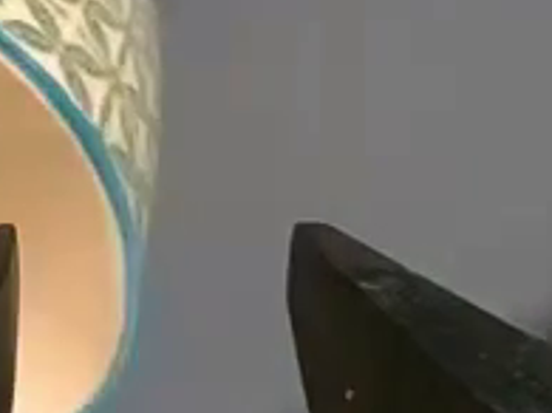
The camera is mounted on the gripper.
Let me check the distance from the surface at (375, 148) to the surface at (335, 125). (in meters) 0.012
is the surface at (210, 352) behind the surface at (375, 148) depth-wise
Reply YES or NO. YES
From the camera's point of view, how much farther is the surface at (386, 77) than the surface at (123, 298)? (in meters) 0.111
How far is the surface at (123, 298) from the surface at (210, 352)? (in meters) 0.162
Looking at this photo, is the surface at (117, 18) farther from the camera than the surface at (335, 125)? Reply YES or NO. NO
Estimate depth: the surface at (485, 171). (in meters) 0.245
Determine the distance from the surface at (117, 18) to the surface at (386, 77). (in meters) 0.106
